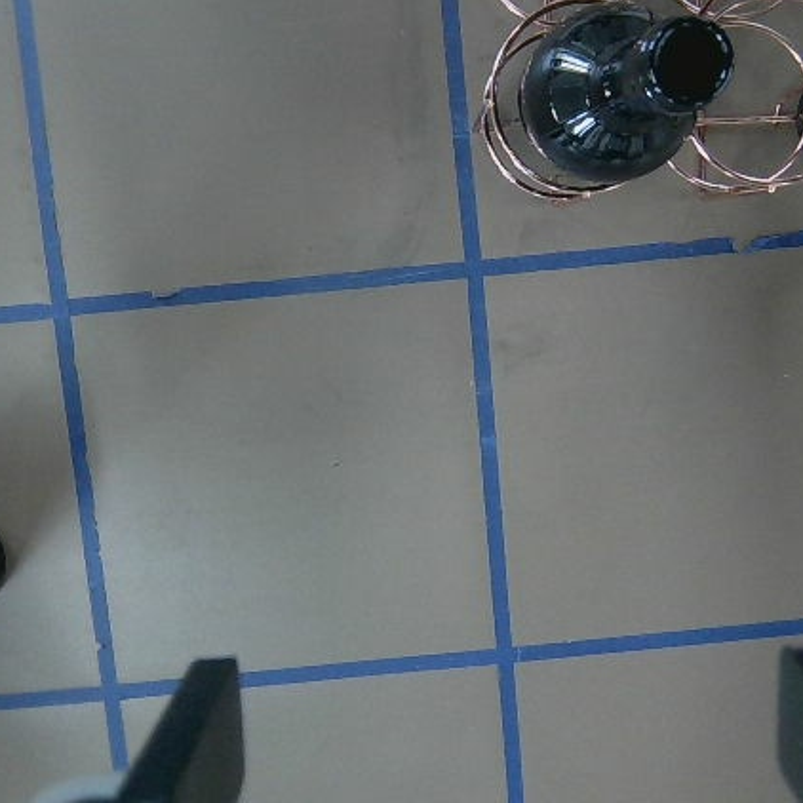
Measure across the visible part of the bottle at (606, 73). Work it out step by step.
True span ≈ 6.9 cm
Endpoints: (549, 32), (688, 132)
Apparent span = √((688 - 549)² + (132 - 32)²) = 171 px
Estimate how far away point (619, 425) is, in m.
0.531
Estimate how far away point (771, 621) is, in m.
0.545
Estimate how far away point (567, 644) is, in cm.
54.6
